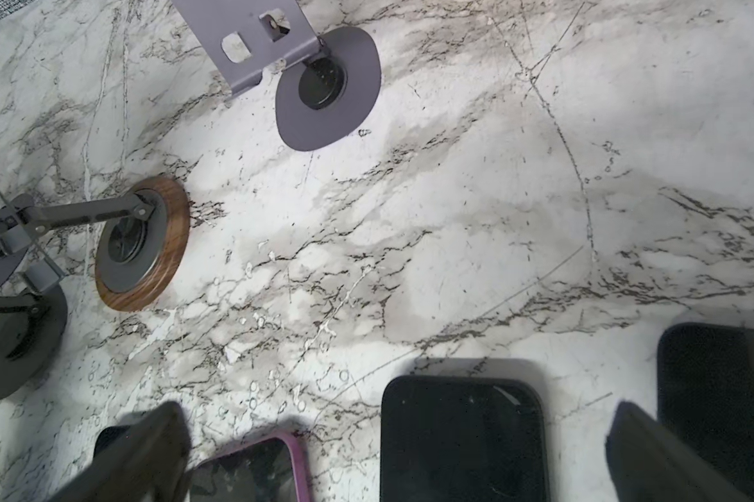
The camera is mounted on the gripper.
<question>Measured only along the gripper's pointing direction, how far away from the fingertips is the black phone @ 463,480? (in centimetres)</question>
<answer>4.5</answer>
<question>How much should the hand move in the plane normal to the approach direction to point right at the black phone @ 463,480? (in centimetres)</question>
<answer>2.4 to the right and 9.1 down</answer>
